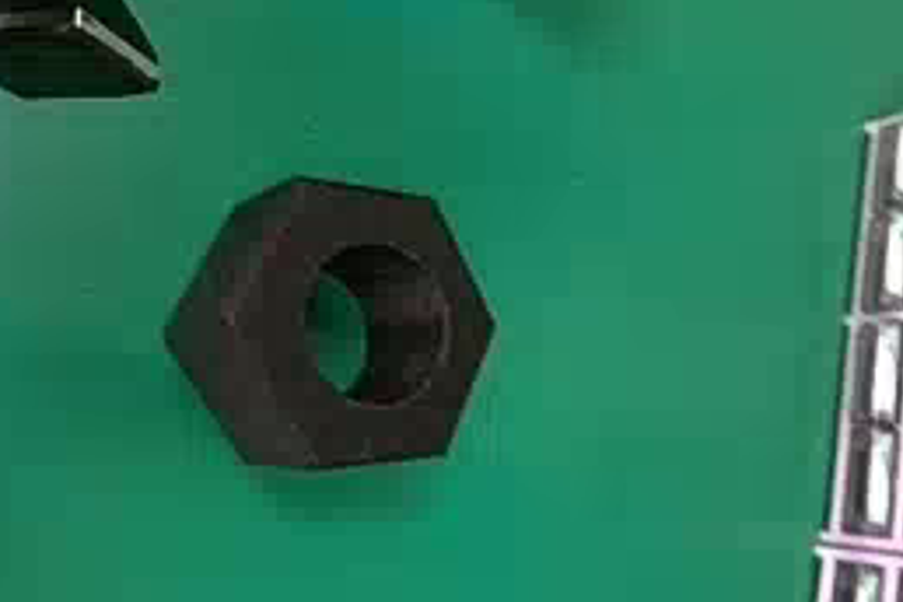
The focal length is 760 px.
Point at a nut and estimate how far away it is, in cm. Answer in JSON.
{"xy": [236, 337], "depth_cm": 20.2}
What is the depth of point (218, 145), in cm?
24.6
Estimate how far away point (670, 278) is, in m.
0.416
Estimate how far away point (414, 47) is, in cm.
30.0
